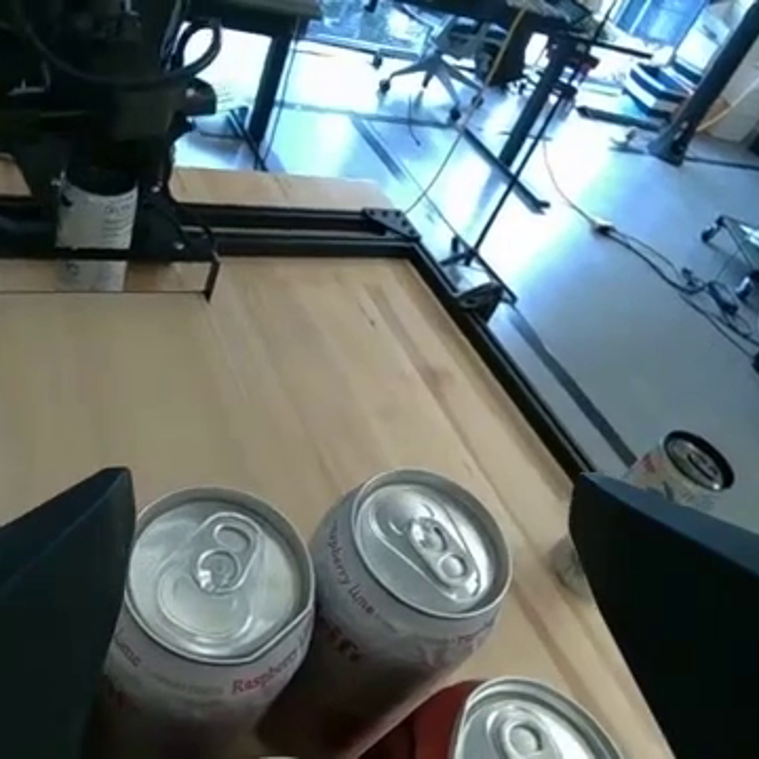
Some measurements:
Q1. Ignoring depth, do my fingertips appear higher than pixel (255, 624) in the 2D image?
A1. Yes.

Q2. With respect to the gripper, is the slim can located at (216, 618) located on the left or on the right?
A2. Going by the photo, left.

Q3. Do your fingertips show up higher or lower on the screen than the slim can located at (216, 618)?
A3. The fingertips are higher in the photo.

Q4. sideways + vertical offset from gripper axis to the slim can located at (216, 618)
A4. It's 3.4 cm left and 6.6 cm down.

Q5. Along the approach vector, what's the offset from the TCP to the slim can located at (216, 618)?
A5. Roughly 4.9 cm ahead of the tips.

